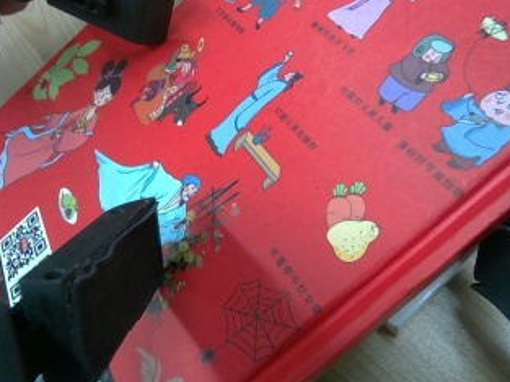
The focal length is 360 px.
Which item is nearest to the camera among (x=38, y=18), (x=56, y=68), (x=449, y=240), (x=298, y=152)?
(x=449, y=240)

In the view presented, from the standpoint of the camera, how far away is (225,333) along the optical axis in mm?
83

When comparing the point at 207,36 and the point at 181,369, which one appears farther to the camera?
the point at 207,36

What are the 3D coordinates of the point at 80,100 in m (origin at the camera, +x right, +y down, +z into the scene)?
(-0.067, -0.035, 0.142)

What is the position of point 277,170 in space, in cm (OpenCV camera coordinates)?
(0.6, -0.6, 9.2)

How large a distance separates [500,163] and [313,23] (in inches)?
2.60

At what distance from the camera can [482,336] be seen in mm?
99

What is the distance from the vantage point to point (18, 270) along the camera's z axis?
0.12m

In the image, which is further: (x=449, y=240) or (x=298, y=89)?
(x=298, y=89)

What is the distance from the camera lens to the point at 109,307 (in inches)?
2.66

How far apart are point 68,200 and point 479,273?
0.12m

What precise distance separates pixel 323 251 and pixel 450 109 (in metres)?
0.04

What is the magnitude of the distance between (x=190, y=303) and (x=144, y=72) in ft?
0.28

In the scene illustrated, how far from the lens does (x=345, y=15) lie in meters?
0.10

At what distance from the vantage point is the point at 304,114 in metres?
0.09

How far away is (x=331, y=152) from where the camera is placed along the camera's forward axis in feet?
0.28

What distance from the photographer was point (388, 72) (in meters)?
0.09
